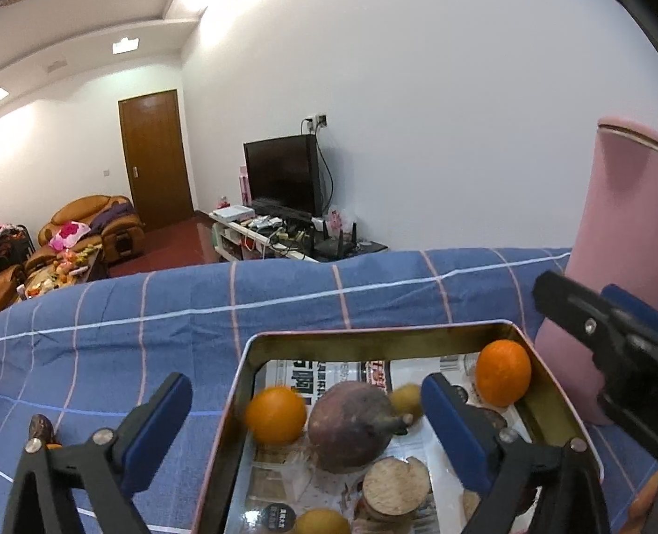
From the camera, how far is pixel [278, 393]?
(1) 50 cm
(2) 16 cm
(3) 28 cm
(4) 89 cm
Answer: 2
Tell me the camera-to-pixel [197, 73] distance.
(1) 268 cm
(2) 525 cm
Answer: 1
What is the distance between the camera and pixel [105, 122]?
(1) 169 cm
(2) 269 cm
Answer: 2
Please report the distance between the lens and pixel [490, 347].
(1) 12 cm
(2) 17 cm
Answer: 2
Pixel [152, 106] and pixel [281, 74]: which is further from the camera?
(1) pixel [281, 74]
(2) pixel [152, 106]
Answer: 2
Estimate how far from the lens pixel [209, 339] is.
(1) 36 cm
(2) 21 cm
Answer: 2
